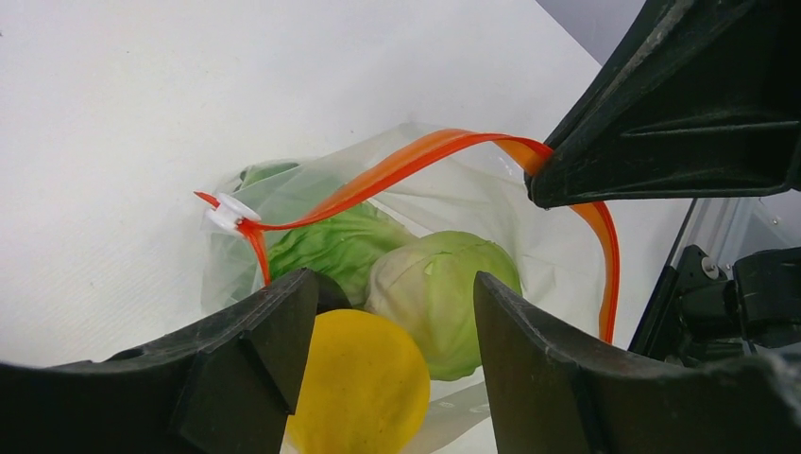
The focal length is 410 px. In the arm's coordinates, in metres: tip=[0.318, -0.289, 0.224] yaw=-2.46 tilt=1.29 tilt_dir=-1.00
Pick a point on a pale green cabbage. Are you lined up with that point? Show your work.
Pale green cabbage: at (444, 293)
Going straight down, the gripper lands at: (354, 309)
Gap right in the image ≈ 0.048 m
Gap up in the image ≈ 0.012 m
Image right, in the arm's axes = (cos(yaw), sin(yaw)) = (cos(-2.46), sin(-2.46)) = (-0.777, -0.630)
Image up, in the arm's axes = (-sin(yaw), cos(yaw)) = (0.630, -0.777)
Move = gap right × image right + gap up × image up = 0.048 × (-0.777, -0.630) + 0.012 × (0.630, -0.777) = (-0.030, -0.040) m
Goal = tip + move = (0.318, -0.289) + (-0.030, -0.040) = (0.288, -0.329) m
Distance to move = √((-0.030)² + (-0.040)²) = 0.050 m
Lined up (within 0.02 m)? 0.050 ≥ 0.02, so no
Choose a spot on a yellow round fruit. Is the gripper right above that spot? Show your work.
Yellow round fruit: at (359, 378)
Going straight down, the gripper lands at: (354, 309)
Gap right in the image ≈ 0.003 m
Gap up in the image ≈ -0.032 m
Image right, in the arm's axes = (cos(yaw), sin(yaw)) = (cos(-2.46), sin(-2.46)) = (-0.777, -0.630)
Image up, in the arm's axes = (-sin(yaw), cos(yaw)) = (0.630, -0.777)
Move = gap right × image right + gap up × image up = 0.003 × (-0.777, -0.630) + (-0.032) × (0.630, -0.777) = (-0.022, 0.023) m
Goal = tip + move = (0.318, -0.289) + (-0.022, 0.023) = (0.296, -0.266) m
Distance to move = √((-0.022)² + 0.023²) = 0.032 m
Lined up (within 0.02 m)? 0.032 ≥ 0.02, so no
